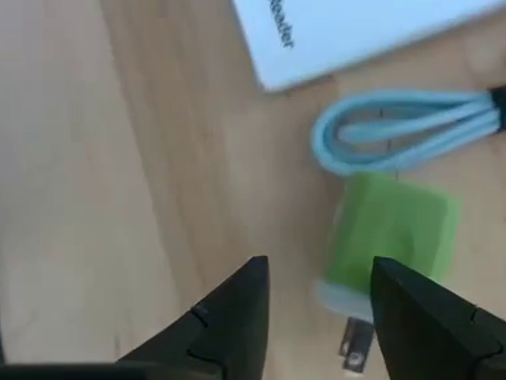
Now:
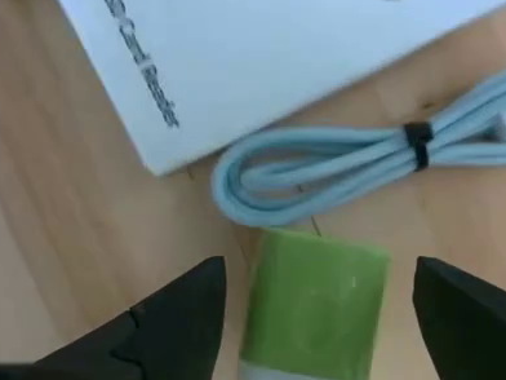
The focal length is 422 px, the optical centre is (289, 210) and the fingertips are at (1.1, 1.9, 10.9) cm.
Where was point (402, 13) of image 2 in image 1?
out of view
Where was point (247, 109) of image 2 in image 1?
[354, 39]
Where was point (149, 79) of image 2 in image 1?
[273, 4]
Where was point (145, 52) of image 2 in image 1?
out of view
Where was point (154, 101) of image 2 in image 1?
[274, 23]
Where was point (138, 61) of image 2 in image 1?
out of view
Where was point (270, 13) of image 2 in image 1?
out of view
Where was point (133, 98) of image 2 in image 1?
[258, 18]
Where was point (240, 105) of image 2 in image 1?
[349, 35]
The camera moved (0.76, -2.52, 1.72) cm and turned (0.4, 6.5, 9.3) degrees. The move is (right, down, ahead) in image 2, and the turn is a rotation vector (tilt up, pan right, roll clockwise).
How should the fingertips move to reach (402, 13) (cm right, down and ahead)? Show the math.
Match in image 1: out of view, so can't triangulate
Estimated depth ≈ 10.8 cm
Right of the camera = (x − centre x) × depth / focal length = (402 − 289) × 10.8 / 422 = 2.9 cm
Down from the camera = (y − centre y) × depth / focal length = (13 − 210) × 10.8 / 422 = -5.0 cm
From the fingertips = (right, down, depth) − fingertips = (2.9, -5.0, 10.8) − (1.1, 1.9, 10.9) = (1.8, -6.9, -0.1) cm
Is that point where the fingertips would close? no
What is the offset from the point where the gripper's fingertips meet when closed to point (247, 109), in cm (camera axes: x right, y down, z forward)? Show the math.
Match in image 1: (354, 39)
Lens distortion: small
Corrected for the turn = (354, 39) rotated by (-0.4, -6.5, -9.3) degrees = (278, 39)
Parallax in y = 39 − 109 = -70 px
Pixels from centre = 39 − 210 = -171 px
Depth = (focal length × move down − pixels from centre × move ahead) / parallax = (422 × (-2.52) − (-171) × 1.72) / (-70) = (-1063.44 − (-294.12)) / (-70) = -769.32 / (-70) = 11.0 cm
Right of the camera = (x − centre x) × depth / focal length = (247 − 289) × 11.0 / 422 = -1.1 cm
Down from the camera = (y − centre y) × depth / focal length = (109 − 210) × 11.0 / 422 = -2.6 cm
From the fingertips = (right, down, depth) − fingertips = (-1.1, -2.6, 11.0) − (1.1, 1.9, 10.9) = (-2.2, -4.5, 0.1) cm
Is that point where the fingertips would close? no
